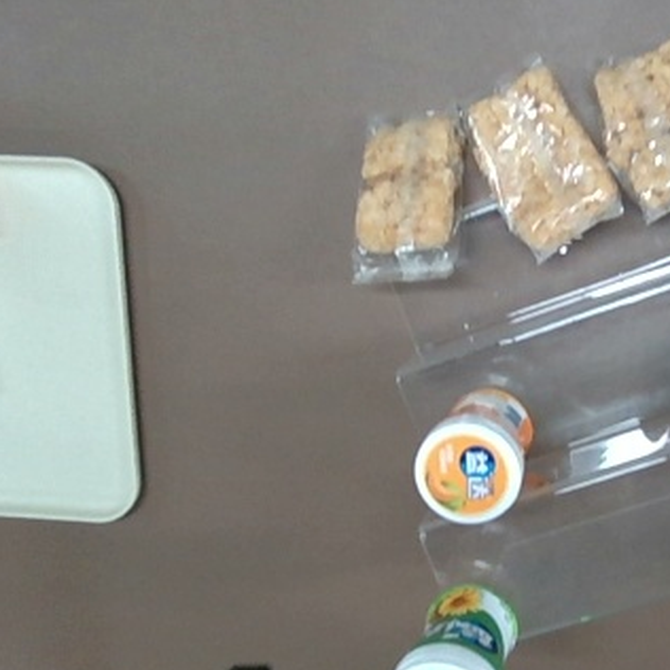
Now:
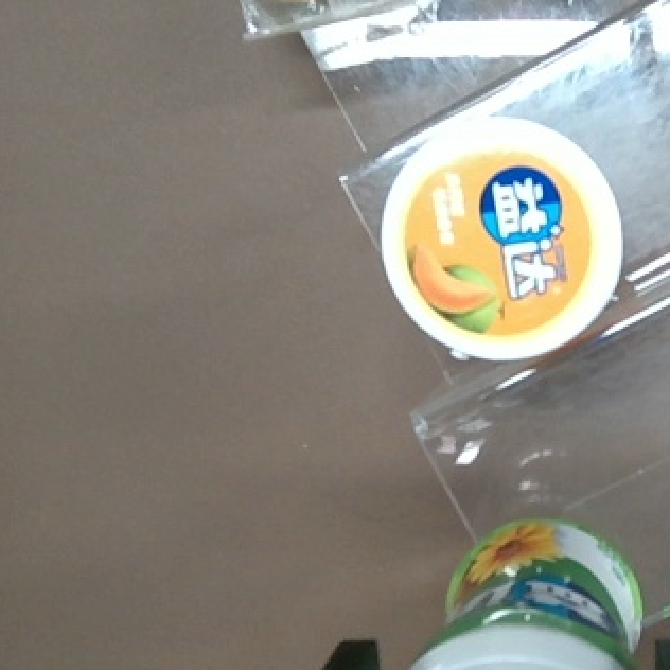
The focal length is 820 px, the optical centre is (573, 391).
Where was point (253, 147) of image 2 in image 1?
[345, 309]
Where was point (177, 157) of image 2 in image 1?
[298, 308]
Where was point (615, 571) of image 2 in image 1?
[505, 616]
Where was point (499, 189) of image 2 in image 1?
[468, 454]
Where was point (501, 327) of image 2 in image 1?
[462, 510]
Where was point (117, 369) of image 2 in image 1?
[247, 426]
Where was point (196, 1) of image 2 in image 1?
[321, 218]
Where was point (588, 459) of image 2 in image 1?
[500, 560]
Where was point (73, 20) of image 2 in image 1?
[246, 219]
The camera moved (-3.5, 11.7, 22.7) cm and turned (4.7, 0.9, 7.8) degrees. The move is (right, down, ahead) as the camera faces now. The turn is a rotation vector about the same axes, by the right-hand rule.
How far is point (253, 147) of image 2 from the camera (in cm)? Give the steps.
Same point in image 1: (345, 309)
Lens distortion: small
With the camera's turn undone = (345, 309) rotated by (-4.7, -0.9, -7.8) degrees = (327, 409)
Disparity in y = 409 − 147 = 262 px
Pixels from centre = 409 − 391 = 18 px
Depth = (focal length × move down − pixels from centre × move ahead) ÷ disparity = (820 × 11.7 − 18 × 22.7) ÷ 262 = (9594 − 408.6) ÷ 262 = 9185.4 ÷ 262 = 35.1 cm
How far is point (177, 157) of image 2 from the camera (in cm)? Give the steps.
Same point in image 1: (298, 308)
Lens distortion: small
With the camera's turn undone = (298, 308) rotated by (-4.7, -0.9, -7.8) degrees = (280, 414)
Disparity in y = 414 − 157 = 257 px
Pixels from centre = 414 − 391 = 23 px
Depth = (focal length × move down − pixels from centre × move ahead) ÷ disparity = (820 × 11.7 − 23 × 22.7) ÷ 257 = (9594 − 522.1) ÷ 257 = 9071.9 ÷ 257 = 35.3 cm
